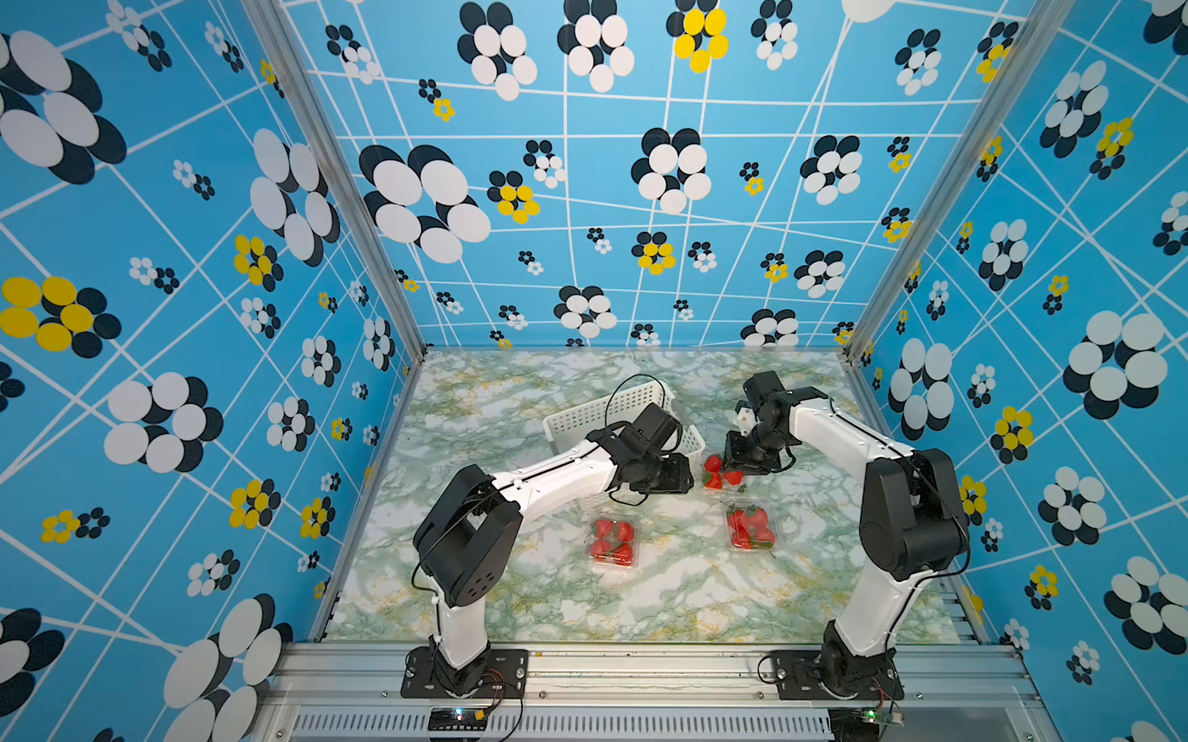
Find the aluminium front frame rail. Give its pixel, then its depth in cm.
(1010, 690), 73.9 cm
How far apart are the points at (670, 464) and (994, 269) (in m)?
0.683
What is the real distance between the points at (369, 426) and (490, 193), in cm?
58.7
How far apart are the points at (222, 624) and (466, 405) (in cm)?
58.8
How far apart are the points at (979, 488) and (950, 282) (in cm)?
40.7
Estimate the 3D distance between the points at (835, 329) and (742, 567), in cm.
70.8
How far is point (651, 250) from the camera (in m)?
1.042
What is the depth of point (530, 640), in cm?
79.1
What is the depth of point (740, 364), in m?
1.200
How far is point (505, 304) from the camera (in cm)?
116.8
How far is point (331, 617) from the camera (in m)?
0.822
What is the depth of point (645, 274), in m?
1.093
